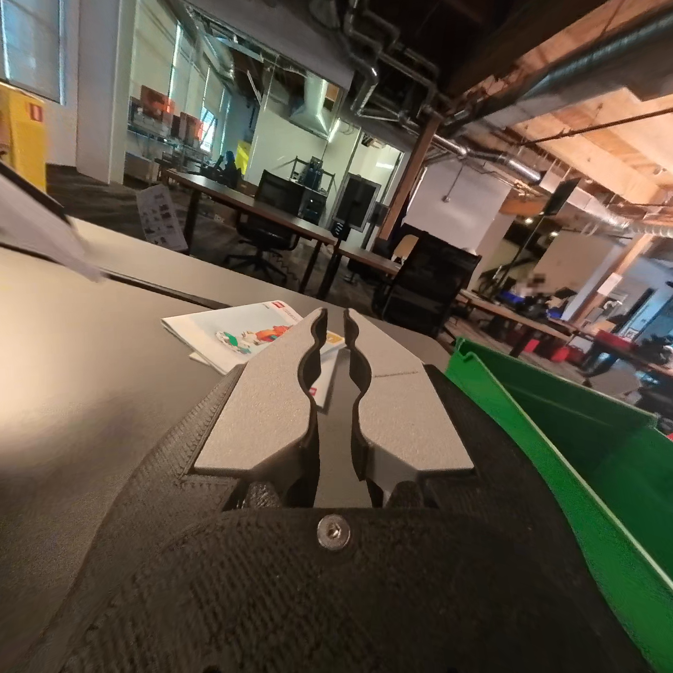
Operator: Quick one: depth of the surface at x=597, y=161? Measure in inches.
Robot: about 185.9 inches
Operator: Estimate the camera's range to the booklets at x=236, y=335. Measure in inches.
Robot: about 12.0 inches
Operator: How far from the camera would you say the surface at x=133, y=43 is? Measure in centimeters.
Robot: about 375.3 centimeters
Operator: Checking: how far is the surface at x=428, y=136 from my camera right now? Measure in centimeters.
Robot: about 433.1 centimeters
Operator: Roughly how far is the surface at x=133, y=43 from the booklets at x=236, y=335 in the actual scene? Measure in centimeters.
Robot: about 580.9 centimeters
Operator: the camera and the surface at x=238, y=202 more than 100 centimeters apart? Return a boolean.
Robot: true
